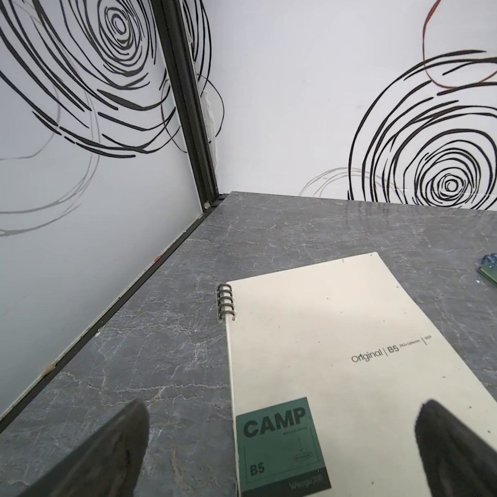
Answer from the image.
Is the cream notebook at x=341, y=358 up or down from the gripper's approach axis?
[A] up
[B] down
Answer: [B] down
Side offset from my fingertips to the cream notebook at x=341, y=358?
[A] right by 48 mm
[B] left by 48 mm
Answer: [A] right by 48 mm
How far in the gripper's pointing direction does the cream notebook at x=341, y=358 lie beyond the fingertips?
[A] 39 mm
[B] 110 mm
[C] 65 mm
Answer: [B] 110 mm
